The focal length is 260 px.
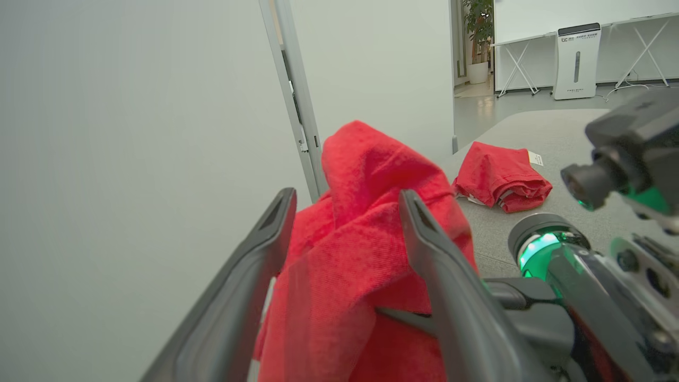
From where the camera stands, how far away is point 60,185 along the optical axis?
0.390 metres

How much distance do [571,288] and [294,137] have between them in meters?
0.641

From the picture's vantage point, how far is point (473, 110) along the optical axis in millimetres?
2848

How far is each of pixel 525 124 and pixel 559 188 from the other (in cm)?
46.8

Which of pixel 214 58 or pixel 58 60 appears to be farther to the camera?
pixel 214 58

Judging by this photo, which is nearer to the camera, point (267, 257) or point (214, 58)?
point (267, 257)

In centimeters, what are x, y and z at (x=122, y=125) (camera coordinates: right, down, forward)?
(-37.2, -10.1, 43.7)

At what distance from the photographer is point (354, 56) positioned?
77.6 cm

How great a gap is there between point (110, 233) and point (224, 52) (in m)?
0.405

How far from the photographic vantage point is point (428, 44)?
1034 mm

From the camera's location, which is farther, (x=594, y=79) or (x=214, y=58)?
(x=594, y=79)

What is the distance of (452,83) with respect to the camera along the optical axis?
1.223 m

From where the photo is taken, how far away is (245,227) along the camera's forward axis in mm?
623

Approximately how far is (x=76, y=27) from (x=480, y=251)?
2.340 feet

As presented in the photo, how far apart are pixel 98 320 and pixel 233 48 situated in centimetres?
57.8

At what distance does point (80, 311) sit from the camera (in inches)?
16.63

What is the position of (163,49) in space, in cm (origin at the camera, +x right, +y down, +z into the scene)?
(-31.8, -24.3, 46.0)

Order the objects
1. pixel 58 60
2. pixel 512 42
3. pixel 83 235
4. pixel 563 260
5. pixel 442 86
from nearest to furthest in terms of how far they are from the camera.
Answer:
pixel 563 260, pixel 58 60, pixel 83 235, pixel 442 86, pixel 512 42

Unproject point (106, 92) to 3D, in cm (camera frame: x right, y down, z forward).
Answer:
(-38.4, -15.1, 41.3)

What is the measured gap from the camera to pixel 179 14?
0.466 meters

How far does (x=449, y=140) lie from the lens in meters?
1.292

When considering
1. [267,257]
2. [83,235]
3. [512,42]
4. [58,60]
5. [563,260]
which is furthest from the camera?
[512,42]

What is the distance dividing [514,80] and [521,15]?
66.8 cm
